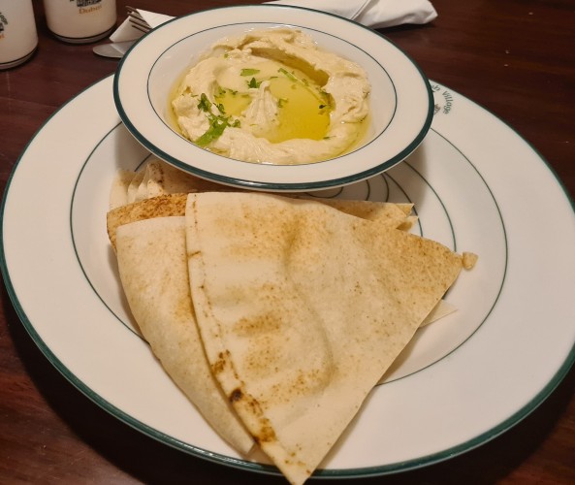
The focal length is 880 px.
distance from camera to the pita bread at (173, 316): 36.8 cm
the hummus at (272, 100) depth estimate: 47.9 cm
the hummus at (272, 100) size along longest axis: 10.4 cm
